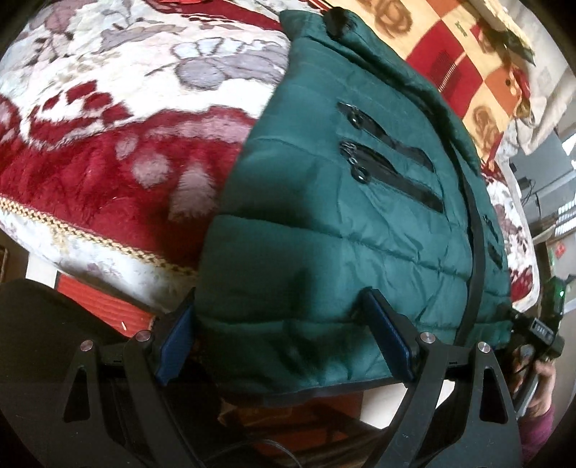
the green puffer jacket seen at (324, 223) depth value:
10.4 cm
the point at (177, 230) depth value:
11.1 cm
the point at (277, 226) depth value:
9.7 cm
